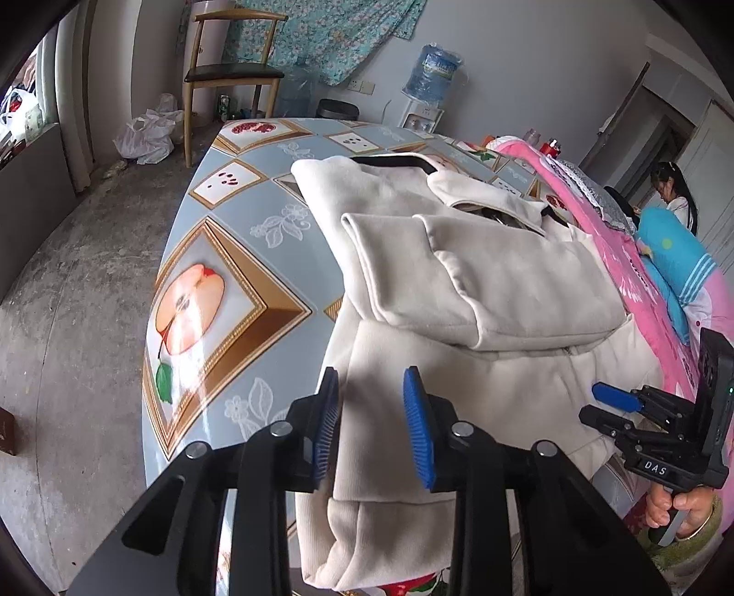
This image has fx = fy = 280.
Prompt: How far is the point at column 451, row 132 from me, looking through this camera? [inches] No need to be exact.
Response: 69 inches

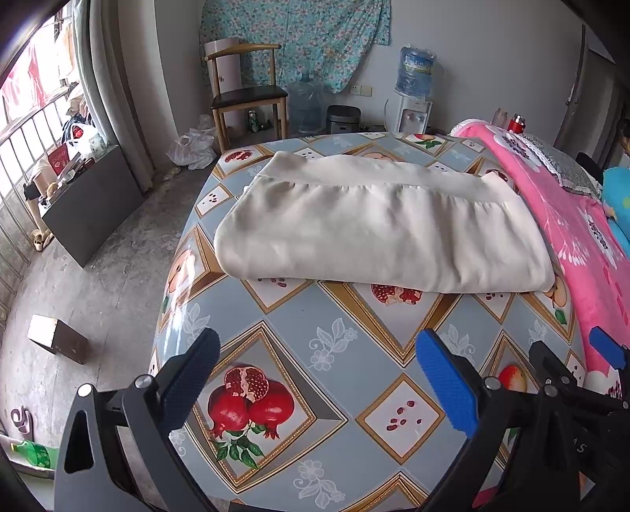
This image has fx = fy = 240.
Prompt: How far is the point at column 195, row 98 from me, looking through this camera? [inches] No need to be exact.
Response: 49 inches

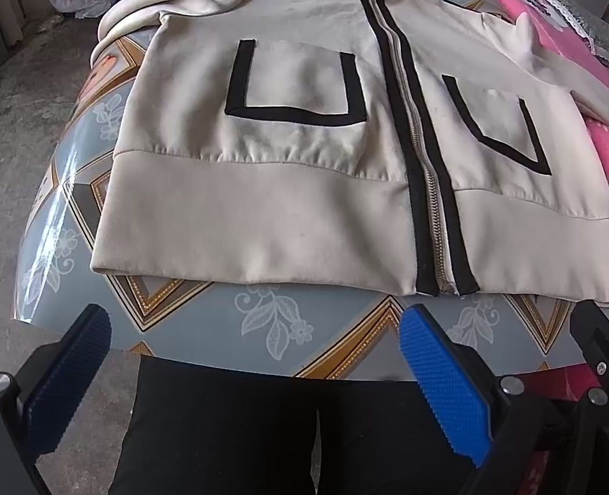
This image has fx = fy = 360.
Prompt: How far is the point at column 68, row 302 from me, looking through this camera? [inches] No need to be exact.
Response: 7 inches

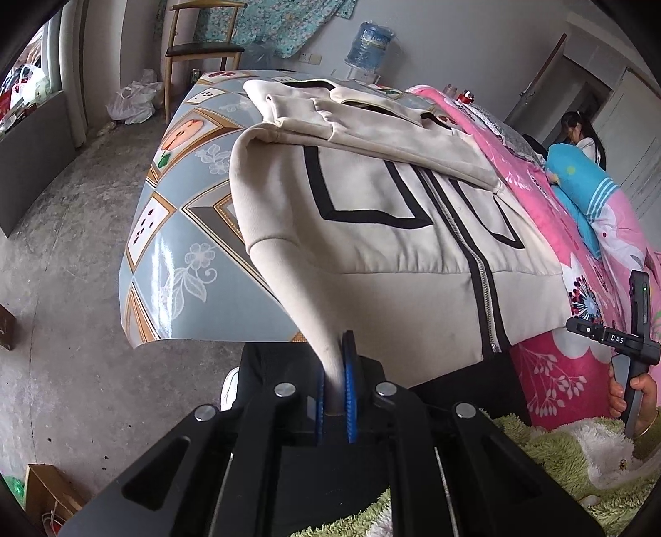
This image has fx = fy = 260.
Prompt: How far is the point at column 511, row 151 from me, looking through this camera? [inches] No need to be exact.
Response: 31 inches

